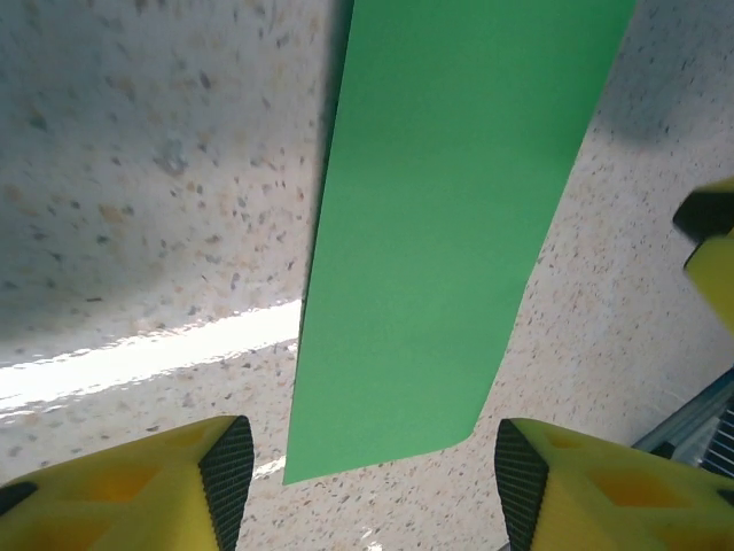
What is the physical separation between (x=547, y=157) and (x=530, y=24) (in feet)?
0.176

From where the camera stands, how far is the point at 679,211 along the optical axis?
174 millimetres

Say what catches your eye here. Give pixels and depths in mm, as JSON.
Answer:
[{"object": "paper", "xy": [447, 218], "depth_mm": 166}]

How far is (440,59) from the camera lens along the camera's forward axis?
0.453 feet

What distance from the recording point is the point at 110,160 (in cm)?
9.8

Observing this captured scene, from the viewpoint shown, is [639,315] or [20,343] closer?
[20,343]

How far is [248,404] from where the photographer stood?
0.144 meters

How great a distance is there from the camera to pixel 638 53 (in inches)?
7.86

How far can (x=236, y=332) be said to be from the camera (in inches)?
5.21

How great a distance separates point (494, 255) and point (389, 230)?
6.1 centimetres

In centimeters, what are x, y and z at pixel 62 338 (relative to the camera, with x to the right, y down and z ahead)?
(-7.3, 1.5, 10.5)

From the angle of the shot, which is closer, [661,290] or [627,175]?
[627,175]

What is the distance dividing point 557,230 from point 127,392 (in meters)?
0.190

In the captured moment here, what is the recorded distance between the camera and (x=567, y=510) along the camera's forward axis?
0.202ft

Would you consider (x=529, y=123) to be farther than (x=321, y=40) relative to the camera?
Yes

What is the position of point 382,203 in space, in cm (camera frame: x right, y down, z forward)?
(0.5, -2.3, 14.6)

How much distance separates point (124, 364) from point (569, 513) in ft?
0.352

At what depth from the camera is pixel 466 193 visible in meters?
0.166
